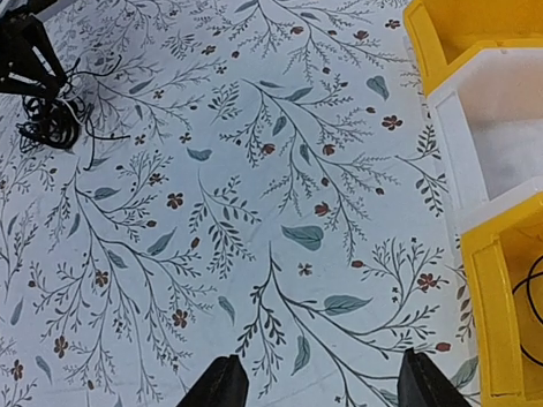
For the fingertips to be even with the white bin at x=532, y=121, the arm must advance 236 mm.
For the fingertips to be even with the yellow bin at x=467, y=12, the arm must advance 327 mm.
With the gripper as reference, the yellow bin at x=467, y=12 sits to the right.
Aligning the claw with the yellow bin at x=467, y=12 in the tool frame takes 156 mm to the right and 82 mm up.
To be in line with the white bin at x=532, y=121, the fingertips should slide 193 mm to the right.
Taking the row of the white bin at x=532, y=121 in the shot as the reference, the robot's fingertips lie below it.
